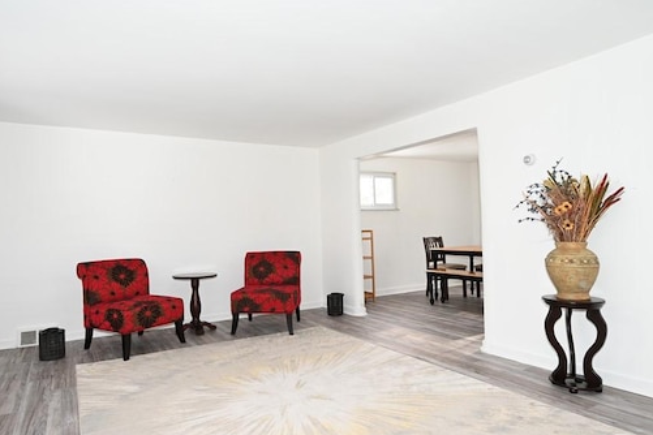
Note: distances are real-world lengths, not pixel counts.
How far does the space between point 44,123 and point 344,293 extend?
4193mm

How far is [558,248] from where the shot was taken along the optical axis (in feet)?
10.6

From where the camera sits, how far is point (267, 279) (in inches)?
215

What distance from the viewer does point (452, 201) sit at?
8686mm

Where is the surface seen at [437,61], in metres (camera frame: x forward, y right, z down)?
(3.31, 0.81, -1.15)

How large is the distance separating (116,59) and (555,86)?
329 cm

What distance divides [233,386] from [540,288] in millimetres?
2562

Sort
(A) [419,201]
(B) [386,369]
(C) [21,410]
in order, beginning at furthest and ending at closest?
(A) [419,201], (B) [386,369], (C) [21,410]

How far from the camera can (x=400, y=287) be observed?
25.8 feet

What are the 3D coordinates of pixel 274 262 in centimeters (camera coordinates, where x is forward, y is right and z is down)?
(549, -66, 56)

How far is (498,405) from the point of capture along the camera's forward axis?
2.90 metres

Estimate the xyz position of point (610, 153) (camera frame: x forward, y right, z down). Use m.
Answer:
(3.27, 2.00, -0.46)

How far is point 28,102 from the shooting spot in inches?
152

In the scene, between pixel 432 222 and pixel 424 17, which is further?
pixel 432 222

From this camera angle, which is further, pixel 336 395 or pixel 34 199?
pixel 34 199

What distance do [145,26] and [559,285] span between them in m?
3.18

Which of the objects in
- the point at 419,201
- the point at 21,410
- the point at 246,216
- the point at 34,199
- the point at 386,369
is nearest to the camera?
the point at 21,410

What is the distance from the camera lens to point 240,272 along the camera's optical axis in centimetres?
591

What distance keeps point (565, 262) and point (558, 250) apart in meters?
0.11

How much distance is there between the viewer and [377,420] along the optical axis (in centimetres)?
270

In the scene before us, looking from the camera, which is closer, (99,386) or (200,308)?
(99,386)

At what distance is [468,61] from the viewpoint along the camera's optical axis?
11.0 feet

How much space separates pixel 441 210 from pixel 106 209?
587 cm
